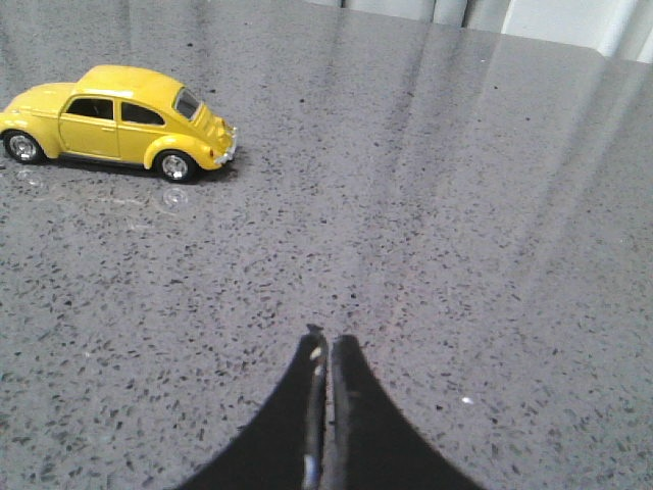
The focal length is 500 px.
Judging by eye, the spot at x=186, y=162 is 0.234 metres from the camera.
Along the camera's viewing axis, the spot at x=285, y=234 is 0.223 metres out.
The distance from the camera to the spot at x=32, y=298 is 0.174 metres.
The camera sees the spot at x=129, y=379 at a depth of 0.154 metres.
